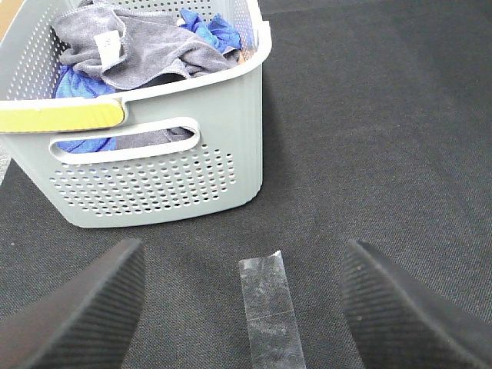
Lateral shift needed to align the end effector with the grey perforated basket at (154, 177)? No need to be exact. Left by 8 centimeters
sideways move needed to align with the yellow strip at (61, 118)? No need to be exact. Left by 12 centimeters
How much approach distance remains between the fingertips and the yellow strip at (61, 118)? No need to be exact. 16 centimeters
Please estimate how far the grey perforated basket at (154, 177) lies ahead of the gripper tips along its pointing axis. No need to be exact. 22 centimeters
